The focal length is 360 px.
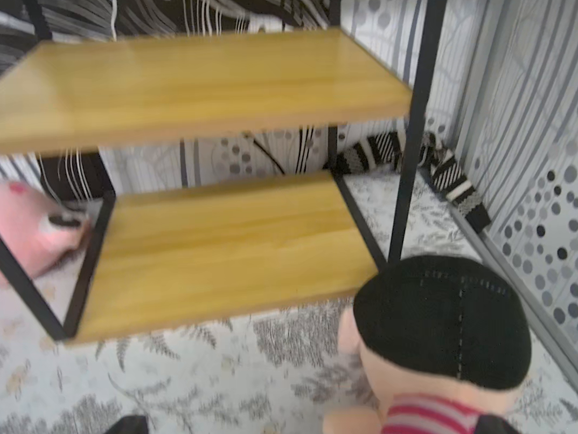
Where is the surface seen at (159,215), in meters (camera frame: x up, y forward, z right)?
(0.001, 0.430, -0.149)

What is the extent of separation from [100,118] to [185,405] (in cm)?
19.4

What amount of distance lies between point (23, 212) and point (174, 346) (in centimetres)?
18.1

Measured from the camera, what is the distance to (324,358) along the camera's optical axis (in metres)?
0.293

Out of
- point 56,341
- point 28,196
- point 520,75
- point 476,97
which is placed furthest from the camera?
point 476,97

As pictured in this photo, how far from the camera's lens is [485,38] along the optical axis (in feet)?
1.390

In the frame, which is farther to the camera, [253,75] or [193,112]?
[253,75]

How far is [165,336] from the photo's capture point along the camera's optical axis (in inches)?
12.48

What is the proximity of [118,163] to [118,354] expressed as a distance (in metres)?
0.259

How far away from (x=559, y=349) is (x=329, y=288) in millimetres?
234

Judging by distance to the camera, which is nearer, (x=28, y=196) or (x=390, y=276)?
(x=390, y=276)

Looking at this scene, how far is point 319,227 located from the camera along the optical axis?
403 millimetres

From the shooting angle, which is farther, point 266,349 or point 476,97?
point 476,97

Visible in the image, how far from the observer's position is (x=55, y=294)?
1.182 feet

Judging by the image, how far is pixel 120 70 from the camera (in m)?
0.299

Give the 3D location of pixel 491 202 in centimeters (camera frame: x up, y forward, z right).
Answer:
(1.6, 45.5, 26.2)

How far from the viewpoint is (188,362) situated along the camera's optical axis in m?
0.298

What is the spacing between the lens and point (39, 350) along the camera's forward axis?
0.314m

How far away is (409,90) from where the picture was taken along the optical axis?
256 millimetres

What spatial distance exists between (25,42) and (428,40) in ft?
1.371

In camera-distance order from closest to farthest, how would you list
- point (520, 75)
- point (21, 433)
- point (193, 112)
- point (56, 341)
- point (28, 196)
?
point (193, 112)
point (21, 433)
point (56, 341)
point (28, 196)
point (520, 75)

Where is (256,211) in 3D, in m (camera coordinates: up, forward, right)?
(0.006, 0.429, -0.037)

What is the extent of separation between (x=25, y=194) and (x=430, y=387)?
372 millimetres
